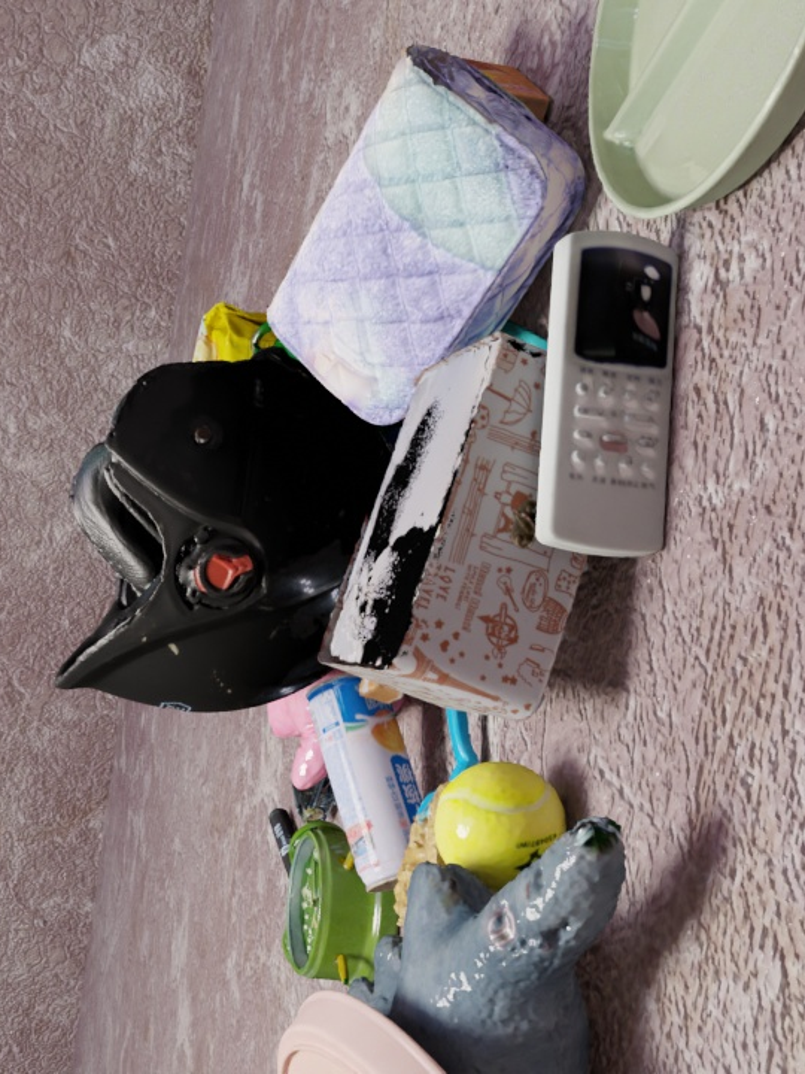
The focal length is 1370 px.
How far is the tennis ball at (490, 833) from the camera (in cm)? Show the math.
Edges: (440, 862), (540, 775)
Physical size ≈ 6.6 cm
Apparent size = √((540 - 440)² + (862 - 775)²) = 133 px
Depth = focal length × physical size / apparent size = 1370 × 6.6 / 133 = 68.0 cm
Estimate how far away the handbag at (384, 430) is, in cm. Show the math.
Edges: (251, 333), (394, 438)
Physical size ≈ 13.7 cm
Apparent size = √((394 - 251)² + (438 - 333)²) = 177 px
Depth = focal length × physical size / apparent size = 1370 × 13.7 / 177 = 106.0 cm
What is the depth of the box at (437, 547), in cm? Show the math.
Edges: (540, 353), (418, 700)
Physical size ≈ 20.4 cm
Apparent size = √((540 - 418)² + (700 - 353)²) = 368 px
Depth = focal length × physical size / apparent size = 1370 × 20.4 / 368 = 75.9 cm
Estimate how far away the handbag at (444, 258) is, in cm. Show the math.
Edges: (519, 100), (324, 388)
Physical size ≈ 20.6 cm
Apparent size = √((519 - 324)² + (388 - 100)²) = 348 px
Depth = focal length × physical size / apparent size = 1370 × 20.6 / 348 = 81.1 cm
